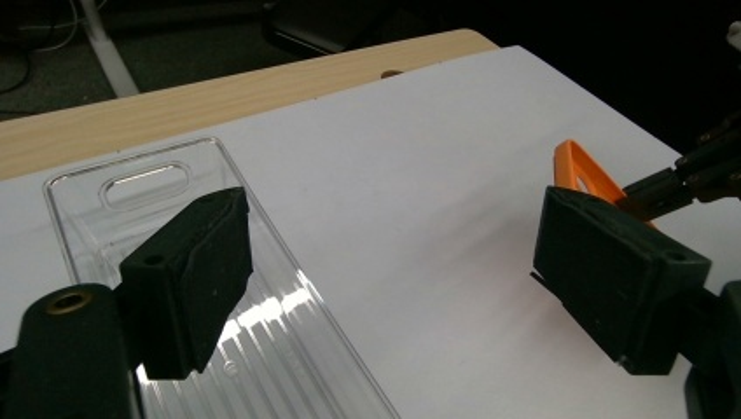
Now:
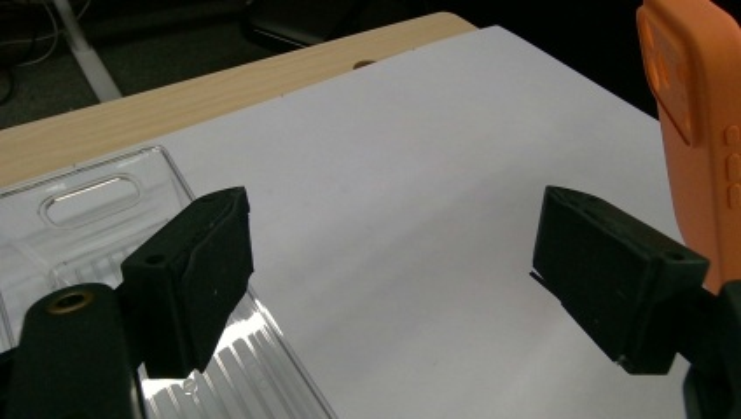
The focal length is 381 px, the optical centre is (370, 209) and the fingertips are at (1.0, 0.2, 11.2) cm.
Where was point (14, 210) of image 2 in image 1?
[80, 189]
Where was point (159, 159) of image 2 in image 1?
[213, 150]
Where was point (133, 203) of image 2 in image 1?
[181, 190]
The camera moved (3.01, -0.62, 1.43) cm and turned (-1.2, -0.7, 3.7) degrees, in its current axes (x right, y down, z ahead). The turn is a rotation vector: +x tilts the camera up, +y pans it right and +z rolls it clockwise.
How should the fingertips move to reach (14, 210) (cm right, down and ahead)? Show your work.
Same point in image 1: (80, 189)
Lens distortion: small
Without the rotation = (80, 189) rotated by (1.2, 0.7, -3.7) degrees = (86, 200)
Parallax in x = 86 − 14 = 72 px
Pixels from centre = 86 − 370 = -284 px
Depth = (focal length × move right − pixels from centre × move ahead) ÷ parallax = (381 × 3.01 − (-284) × 1.43) ÷ 72 = (1146.81 − (-406.12)) ÷ 72 = 1552.93 ÷ 72 = 21.6 cm
Right of the camera ≈ -20.4 cm
Down from the camera ≈ 0.0 cm
From the fingertips = (right, down, depth) − fingertips = (-20.4, 0.0, 21.6) − (1.0, 0.2, 11.2) = (-21.4, -0.2, 10.4) cm
Between the fingers? no
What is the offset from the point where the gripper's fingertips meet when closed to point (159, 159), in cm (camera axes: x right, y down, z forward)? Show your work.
Same point in image 1: (213, 150)
Lens distortion: small
Without the rotation = (213, 150) rotated by (1.2, 0.7, -3.7) degrees = (214, 152)
Parallax in x = 214 − 159 = 55 px
Pixels from centre = 214 − 370 = -156 px
Depth = (focal length × move right − pixels from centre × move ahead) ÷ parallax = (381 × 3.01 − (-156) × 1.43) ÷ 55 = (1146.81 − (-223.08)) ÷ 55 = 1369.89 ÷ 55 = 24.9 cm
Right of the camera = (x − centre x) × depth ÷ focal length = (159 − 370) × 24.9 ÷ 381 = -13.8 cm
Down from the camera = (y − centre y) × depth ÷ focal length = (159 − 209) × 24.9 ÷ 381 = -3.3 cm
From the fingertips = (right, down, depth) − fingertips = (-13.8, -3.3, 24.9) − (1.0, 0.2, 11.2) = (-14.8, -3.5, 13.7) cm
Between the fingers? no
